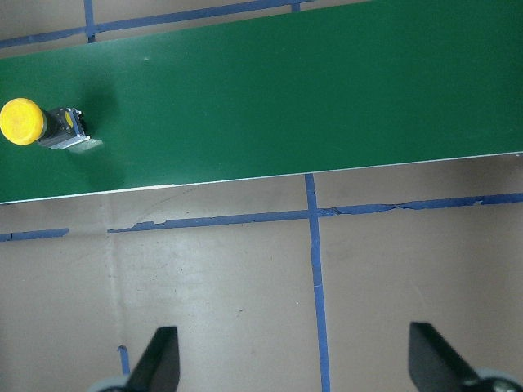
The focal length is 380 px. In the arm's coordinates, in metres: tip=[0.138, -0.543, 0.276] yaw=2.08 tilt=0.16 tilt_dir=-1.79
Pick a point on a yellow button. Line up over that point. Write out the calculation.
Yellow button: pixel (22, 120)
Where the gripper would land: (303, 244)
Offset right in the image ≈ -0.225 m
Offset up in the image ≈ 0.124 m
Image right, in the arm's axes = (cos(yaw), sin(yaw)) = (cos(2.08), sin(2.08)) = (-0.487, 0.873)
Image up, in the arm's axes = (-sin(yaw), cos(yaw)) = (-0.873, -0.487)
Move = offset right × image right + offset up × image up = -0.225 × (-0.487, 0.873) + 0.124 × (-0.873, -0.487) = (0.001, -0.257) m
Target = tip + move = (0.138, -0.543) + (0.001, -0.257) = (0.139, -0.800) m
Distance to move = √(0.001² + (-0.257)²) = 0.257 m
Lined up before the move (within 0.02 m)? 0.257 ≥ 0.02, so no
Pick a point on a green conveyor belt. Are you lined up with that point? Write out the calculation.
Green conveyor belt: pixel (373, 83)
Where the gripper would land: (303, 244)
Offset right in the image ≈ 0.068 m
Offset up in the image ≈ 0.159 m
Image right, in the arm's axes = (cos(yaw), sin(yaw)) = (cos(2.08), sin(2.08)) = (-0.487, 0.873)
Image up, in the arm's axes = (-sin(yaw), cos(yaw)) = (-0.873, -0.487)
Move = offset right × image right + offset up × image up = 0.068 × (-0.487, 0.873) + 0.159 × (-0.873, -0.487) = (-0.172, -0.018) m
Target = tip + move = (0.138, -0.543) + (-0.172, -0.018) = (-0.034, -0.561) m
Distance to move = √((-0.172)² + (-0.018)²) = 0.173 m
Lined up (within 0.02 m)? 0.173 ≥ 0.02, so no
